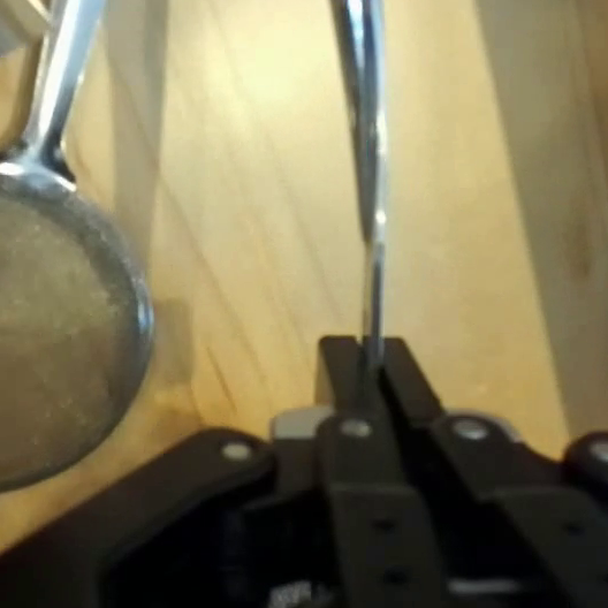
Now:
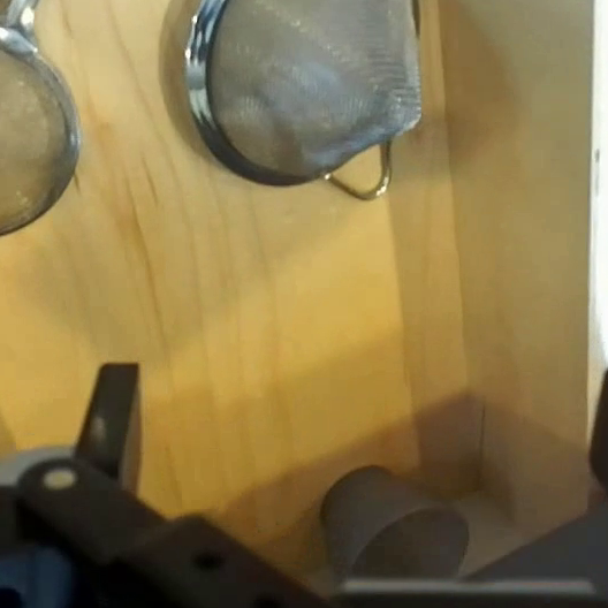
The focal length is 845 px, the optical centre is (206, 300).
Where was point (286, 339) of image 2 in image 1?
hidden
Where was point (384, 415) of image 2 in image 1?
out of view
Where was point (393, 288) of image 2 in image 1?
hidden
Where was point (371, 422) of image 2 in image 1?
out of view
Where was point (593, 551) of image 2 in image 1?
out of view
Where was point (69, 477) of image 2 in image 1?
on the gripper
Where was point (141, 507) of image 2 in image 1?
on the gripper
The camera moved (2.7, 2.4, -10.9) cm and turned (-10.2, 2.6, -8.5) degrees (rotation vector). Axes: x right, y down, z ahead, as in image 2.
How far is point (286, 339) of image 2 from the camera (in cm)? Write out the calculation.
In image 1: hidden, so can't triangulate
Estimated depth ≈ 38.9 cm
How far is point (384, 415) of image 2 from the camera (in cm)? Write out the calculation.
In image 1: out of view, so can't triangulate
Estimated depth ≈ 43.4 cm
